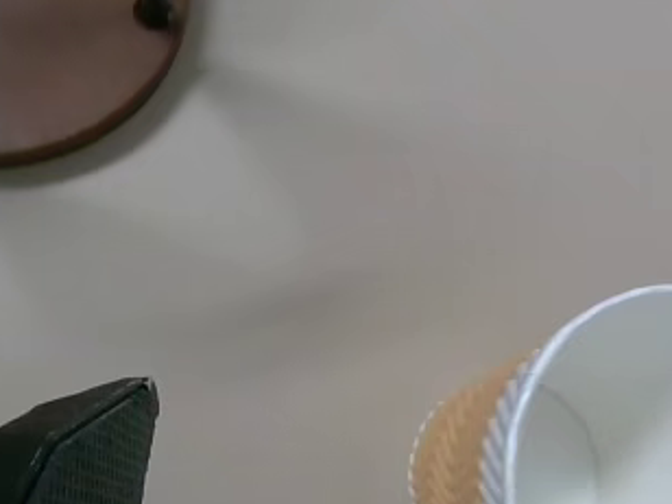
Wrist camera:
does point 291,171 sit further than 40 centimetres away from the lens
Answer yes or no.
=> No
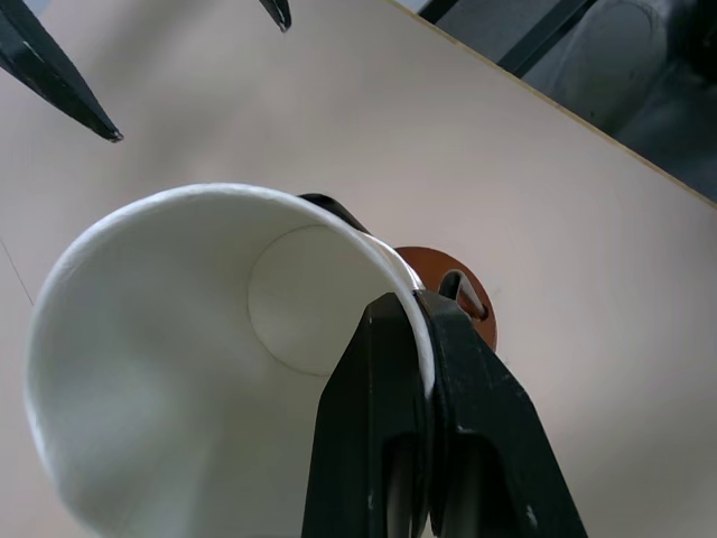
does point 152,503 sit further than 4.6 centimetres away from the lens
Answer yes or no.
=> Yes
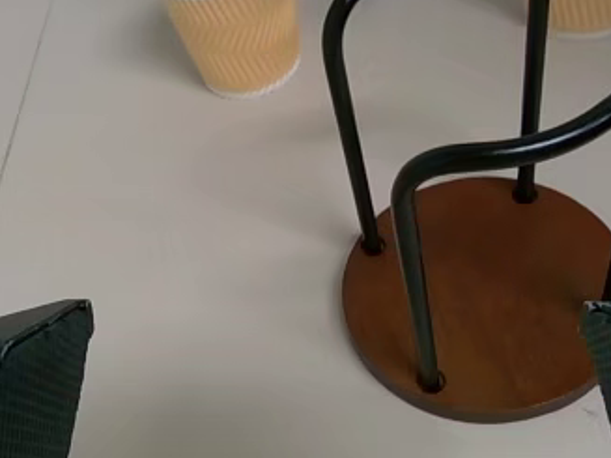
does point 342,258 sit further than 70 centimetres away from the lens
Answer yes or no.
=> No
